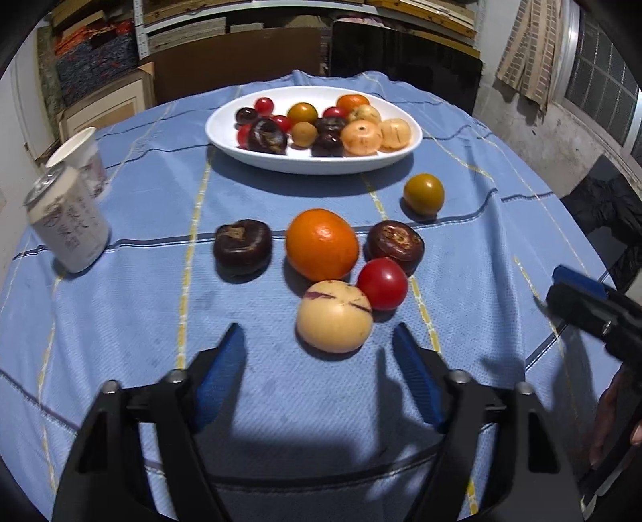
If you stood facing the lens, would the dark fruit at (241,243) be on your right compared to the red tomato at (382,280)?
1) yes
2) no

1)

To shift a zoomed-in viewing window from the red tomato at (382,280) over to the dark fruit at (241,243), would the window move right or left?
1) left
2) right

1)

